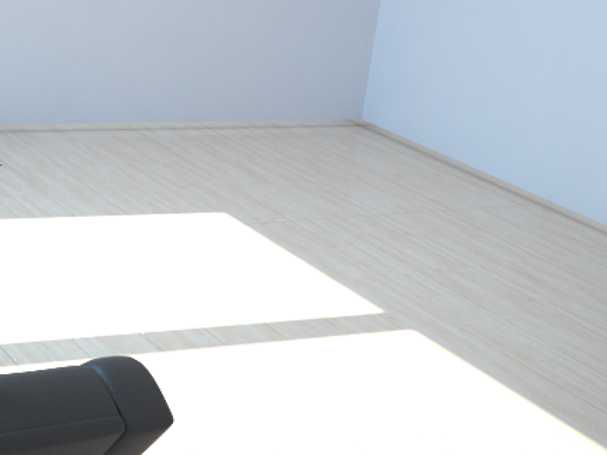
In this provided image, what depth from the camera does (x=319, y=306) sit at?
4.89m

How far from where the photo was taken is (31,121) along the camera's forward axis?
6.72 m

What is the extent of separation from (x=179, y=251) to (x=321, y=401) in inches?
54.2

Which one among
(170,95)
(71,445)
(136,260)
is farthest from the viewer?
(170,95)

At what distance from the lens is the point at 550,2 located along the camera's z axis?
6661 mm

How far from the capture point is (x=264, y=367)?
14.0 feet

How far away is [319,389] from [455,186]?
2.96 meters

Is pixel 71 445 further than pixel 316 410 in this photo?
No

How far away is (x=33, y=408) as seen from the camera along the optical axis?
1.75 m

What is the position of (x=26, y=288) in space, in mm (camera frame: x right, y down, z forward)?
(-1020, 224, 4621)

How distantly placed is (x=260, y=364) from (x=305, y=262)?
1122mm

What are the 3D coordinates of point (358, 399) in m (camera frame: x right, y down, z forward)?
(0.18, 0.56, 4.15)

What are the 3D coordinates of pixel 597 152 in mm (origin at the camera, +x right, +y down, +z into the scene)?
(1508, -387, 6475)

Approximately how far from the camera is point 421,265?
554cm

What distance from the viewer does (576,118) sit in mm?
6574

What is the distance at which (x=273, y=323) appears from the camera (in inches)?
183

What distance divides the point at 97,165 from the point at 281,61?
1.67 m

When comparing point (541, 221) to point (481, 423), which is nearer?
point (481, 423)

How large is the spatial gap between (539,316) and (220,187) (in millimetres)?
1837

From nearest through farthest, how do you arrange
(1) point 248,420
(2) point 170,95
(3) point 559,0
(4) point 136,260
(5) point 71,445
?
(5) point 71,445 → (1) point 248,420 → (4) point 136,260 → (3) point 559,0 → (2) point 170,95

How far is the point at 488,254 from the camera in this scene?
5843mm

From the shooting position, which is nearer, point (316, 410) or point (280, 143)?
point (316, 410)

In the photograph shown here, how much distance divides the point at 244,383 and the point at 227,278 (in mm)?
961
